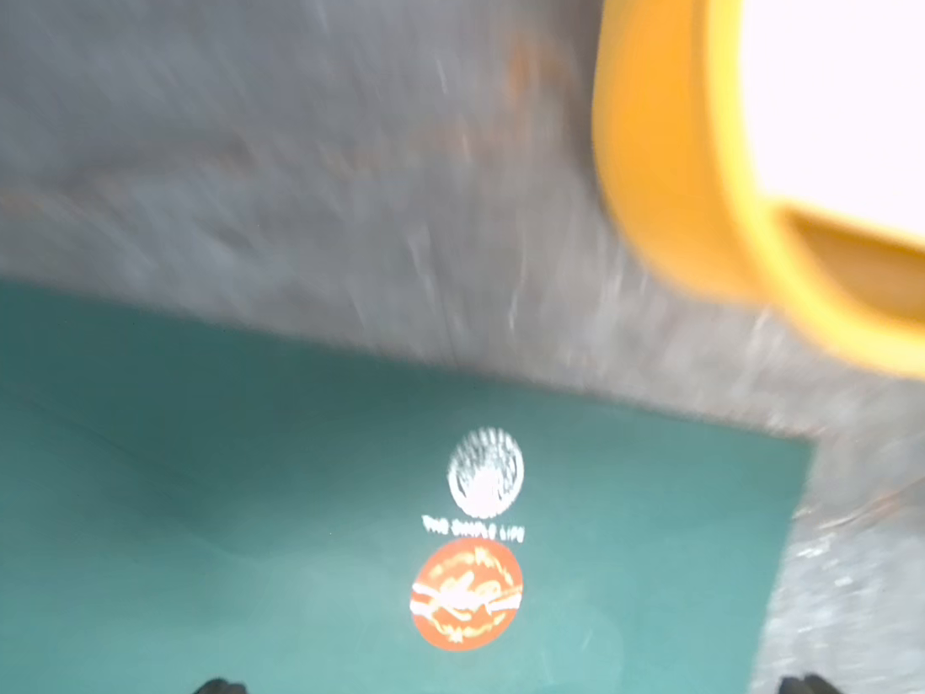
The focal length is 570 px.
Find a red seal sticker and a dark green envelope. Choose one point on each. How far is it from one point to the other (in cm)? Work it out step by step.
Red seal sticker: at (467, 584), depth ≈ 15.5 cm
Dark green envelope: at (198, 476), depth ≈ 12.8 cm
Offset across the image ≈ 6.7 cm
Depth offset = 15.5 - 12.8 = 2.7 cm
Distance = √(offset across the image² + depth offset²) = √(6.7² + 2.7²) = 7.2 cm
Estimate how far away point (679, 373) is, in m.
0.165
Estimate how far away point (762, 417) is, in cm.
17.7
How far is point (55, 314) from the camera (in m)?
0.115
